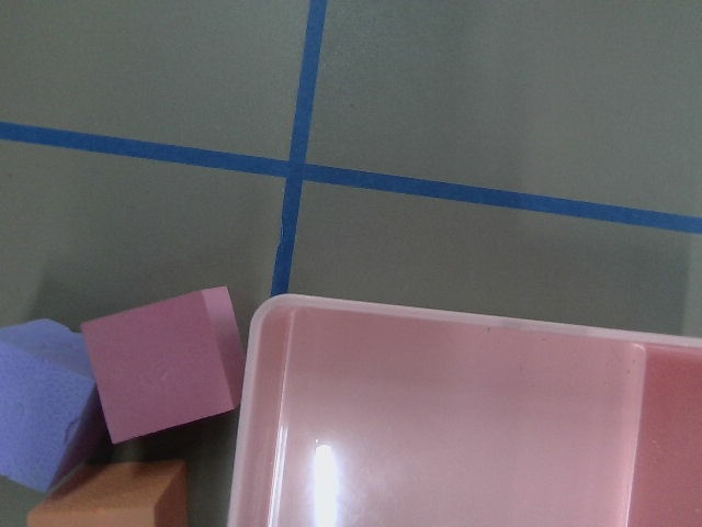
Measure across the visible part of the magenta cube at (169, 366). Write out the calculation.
Physical size ≈ 5.9 cm
Edges: (153, 304), (185, 423)
Size in pixels = √((185 − 153)² + (423 − 304)²) = 123 px
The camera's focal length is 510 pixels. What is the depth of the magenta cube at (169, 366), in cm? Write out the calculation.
Depth = focal length × physical size / size in pixels = 510 × 5.9 / 123 = 24.5 cm
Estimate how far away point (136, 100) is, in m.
0.300
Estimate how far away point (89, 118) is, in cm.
29.8
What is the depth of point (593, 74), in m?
0.315
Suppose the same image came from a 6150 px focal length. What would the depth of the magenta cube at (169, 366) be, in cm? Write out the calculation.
Depth = focal length × physical size / size in pixels = 6150 × 5.9 / 123 = 295.0 cm
